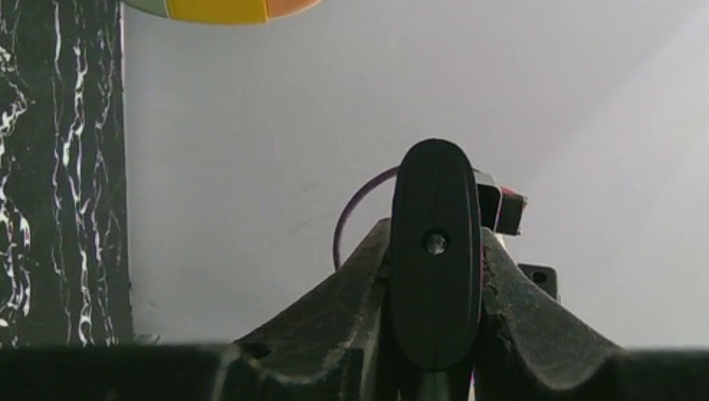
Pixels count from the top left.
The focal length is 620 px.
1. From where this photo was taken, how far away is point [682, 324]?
32.2 in.
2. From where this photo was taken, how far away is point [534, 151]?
30.6 in.
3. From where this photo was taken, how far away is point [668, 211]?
30.8 in.
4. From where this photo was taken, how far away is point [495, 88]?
30.1 in.
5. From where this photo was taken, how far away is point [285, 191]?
31.6 in.
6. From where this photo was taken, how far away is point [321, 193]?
31.5 in.
